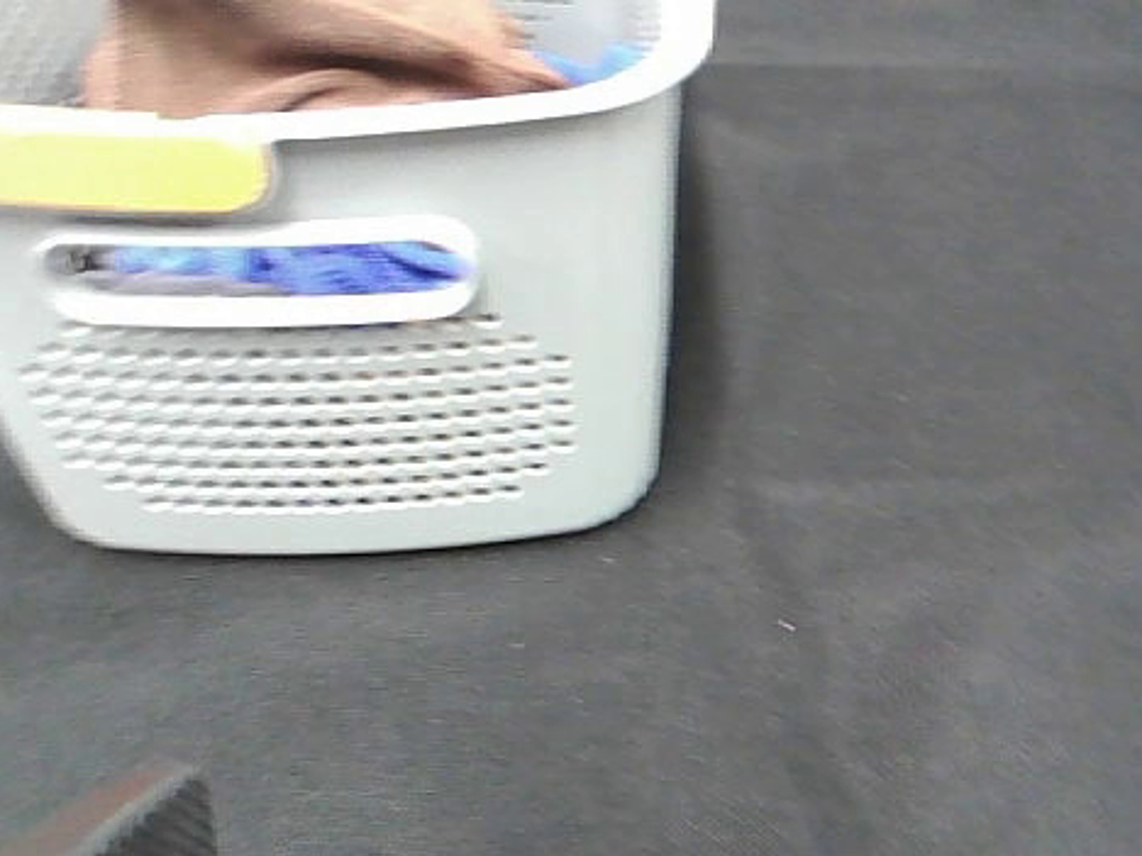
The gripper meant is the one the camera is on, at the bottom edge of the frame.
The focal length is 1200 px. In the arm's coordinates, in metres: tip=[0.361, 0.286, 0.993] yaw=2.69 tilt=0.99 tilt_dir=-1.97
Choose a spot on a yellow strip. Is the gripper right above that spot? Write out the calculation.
Yellow strip: pixel (91, 167)
Going straight down, the gripper lands: below the image
Gap right in the image: about -0.138 m
Gap up in the image: about 0.181 m
Image right, in the arm's axes = (cos(yaw), sin(yaw)) = (cos(2.69), sin(2.69)) = (-0.900, 0.436)
Image up, in the arm's axes = (-sin(yaw), cos(yaw)) = (-0.436, -0.900)
Move = gap right * image right + gap up * image up = -0.138 * (-0.900, 0.436) + 0.181 * (-0.436, -0.900) = (0.045, -0.223) m
Goal = tip + move = (0.361, 0.286) + (0.045, -0.223) = (0.406, 0.063) m
Length of the move = sqrt(0.045^2 + (-0.223)^2) = 0.227 m
Lined up (within 0.02 m)? 0.227 >= 0.02, so no
